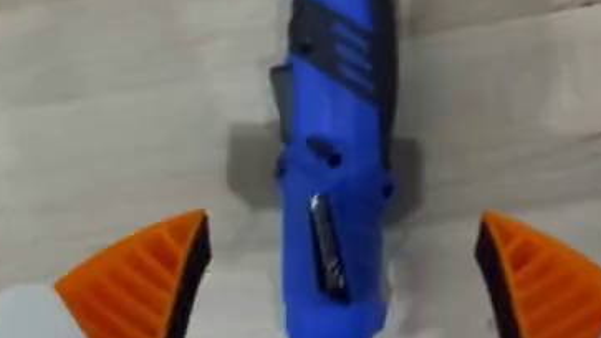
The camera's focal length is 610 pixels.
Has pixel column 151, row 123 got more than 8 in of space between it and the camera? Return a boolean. true
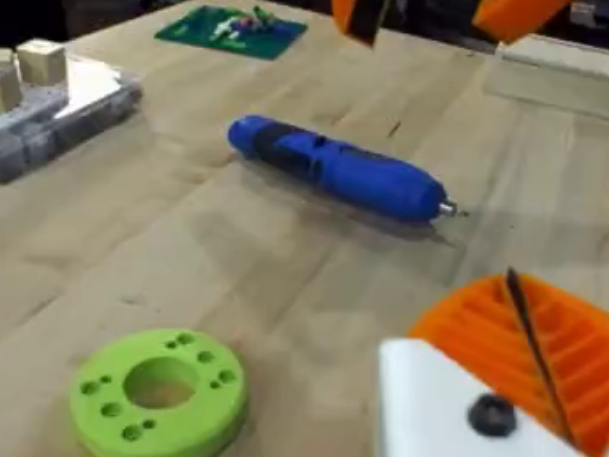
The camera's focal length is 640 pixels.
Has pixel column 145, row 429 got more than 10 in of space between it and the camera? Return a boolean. true
